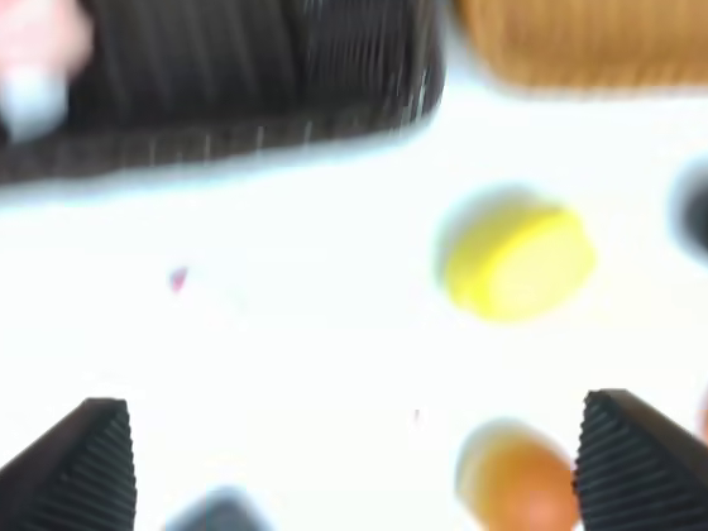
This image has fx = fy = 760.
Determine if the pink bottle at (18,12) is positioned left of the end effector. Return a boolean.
true

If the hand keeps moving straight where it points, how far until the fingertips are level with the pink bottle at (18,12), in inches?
About 9.5 inches along the axis.

